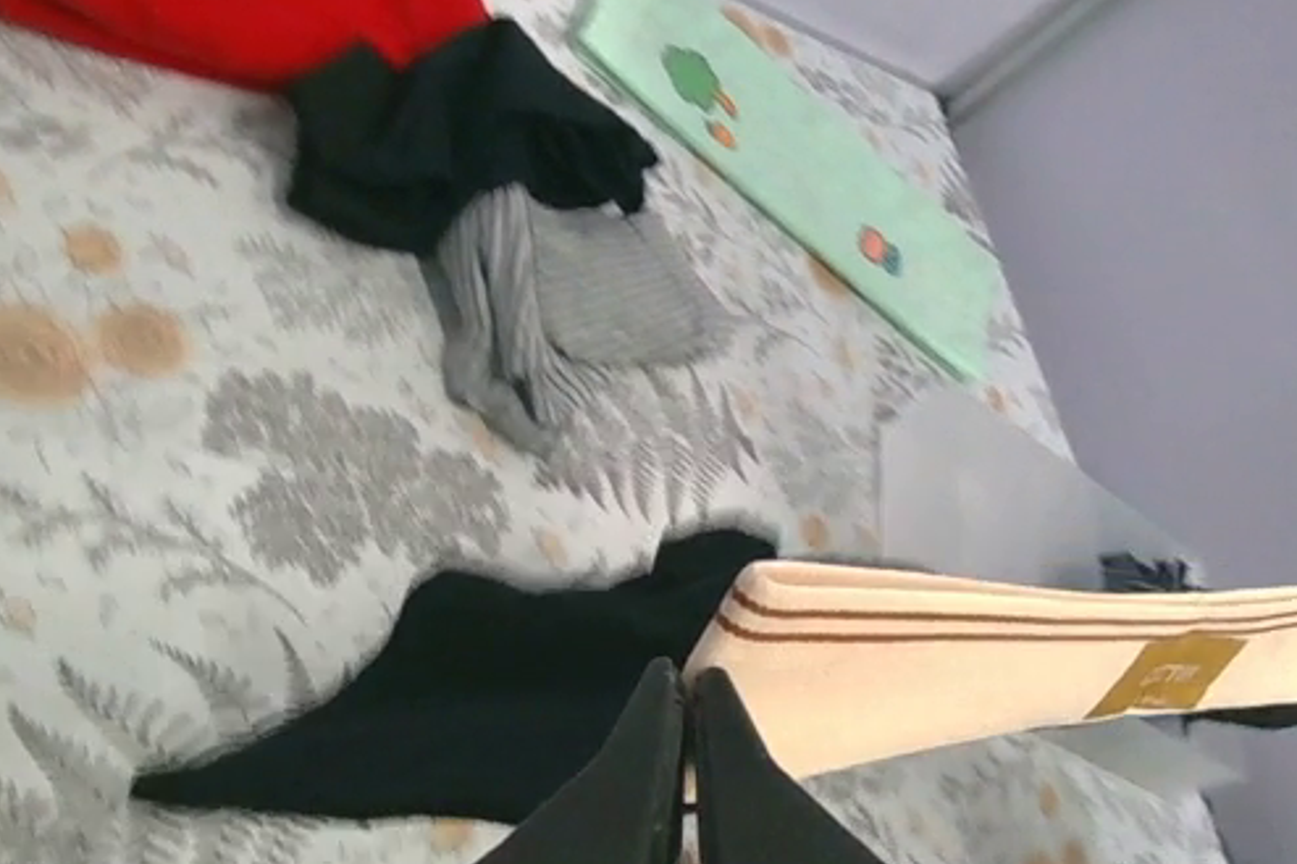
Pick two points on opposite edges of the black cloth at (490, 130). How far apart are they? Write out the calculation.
Real size ≈ 14.7 cm
Endpoints: (295, 168), (607, 108)
Size in pixels = √((607 − 295)² + (168 − 108)²) = 318 px
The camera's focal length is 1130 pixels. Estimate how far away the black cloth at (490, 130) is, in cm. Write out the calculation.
Distance from the camera = focal length × real size ÷ size in pixels = 1130 × 14.7 ÷ 318 = 52.2 cm
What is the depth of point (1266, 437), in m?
0.84
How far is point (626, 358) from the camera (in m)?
0.56
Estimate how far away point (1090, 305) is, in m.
0.94
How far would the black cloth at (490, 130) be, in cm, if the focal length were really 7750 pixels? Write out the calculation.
Distance from the camera = focal length × real size ÷ size in pixels = 7750 × 14.7 ÷ 318 = 358.3 cm
